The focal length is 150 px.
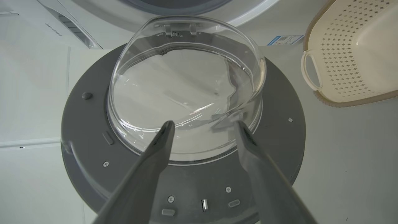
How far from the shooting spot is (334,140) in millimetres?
491
